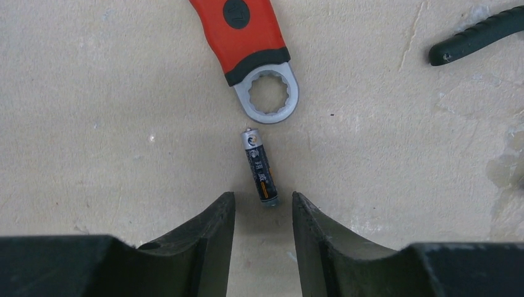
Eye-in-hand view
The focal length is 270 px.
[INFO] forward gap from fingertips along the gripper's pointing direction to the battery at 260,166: 1.0 centimetres
